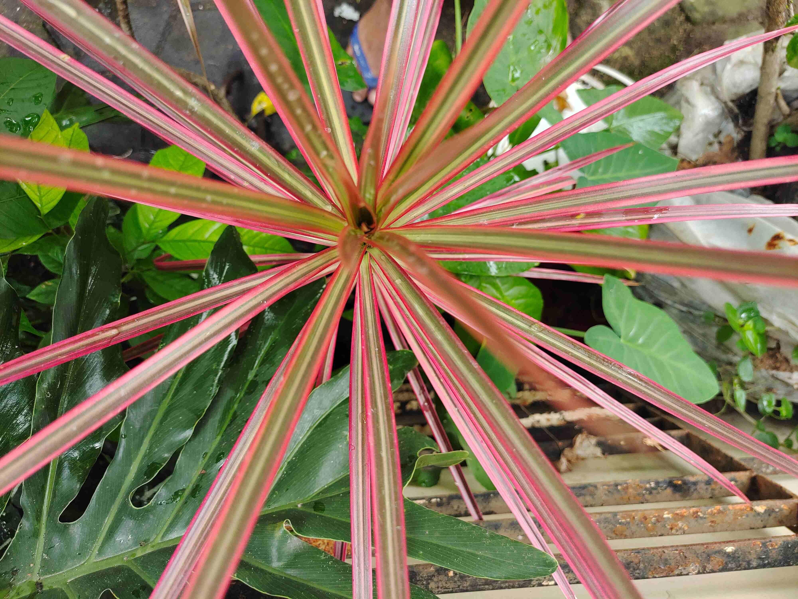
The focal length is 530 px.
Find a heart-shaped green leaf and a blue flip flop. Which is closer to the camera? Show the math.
Heart-shaped green leaf: at (650, 343), depth: about 51.3 cm
Blue flip flop: at (362, 60), depth: about 68.8 cm
Comparison: 51.3 < 68.8
Closer to the camera: heart-shaped green leaf
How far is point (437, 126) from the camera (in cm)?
26.8
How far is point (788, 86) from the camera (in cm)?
66.3
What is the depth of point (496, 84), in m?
0.529
